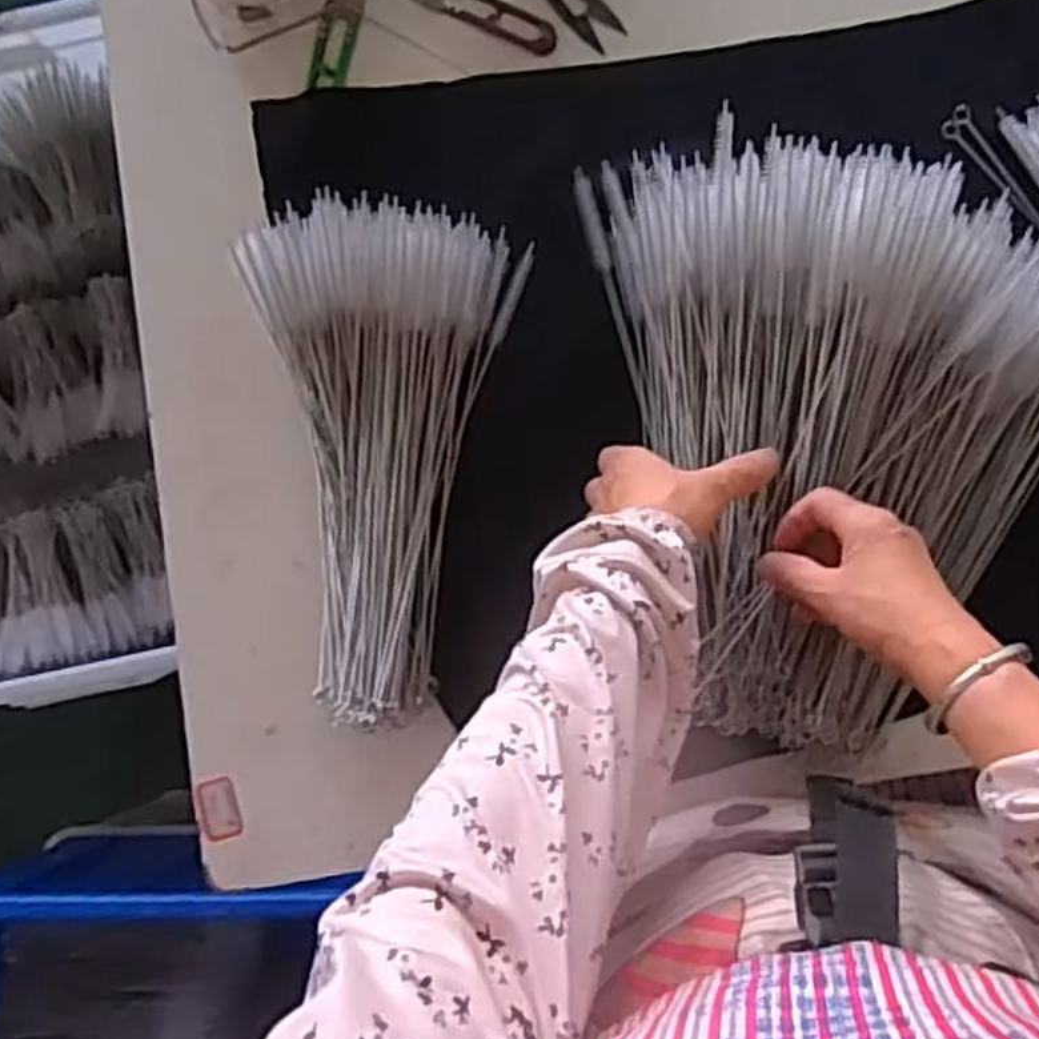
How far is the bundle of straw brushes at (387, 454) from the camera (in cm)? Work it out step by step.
Edge pixels: (458, 216), (339, 722)
Physical size ≈ 32.1 cm
Size in the image = sqrt((458 - 339)^2 + (722 - 216)^2) = 520 px
Focal length ≈ 1000 px
Depth = focal length * physical size / size in the image = 1000 * 32.1 / 520 = 61.7 cm
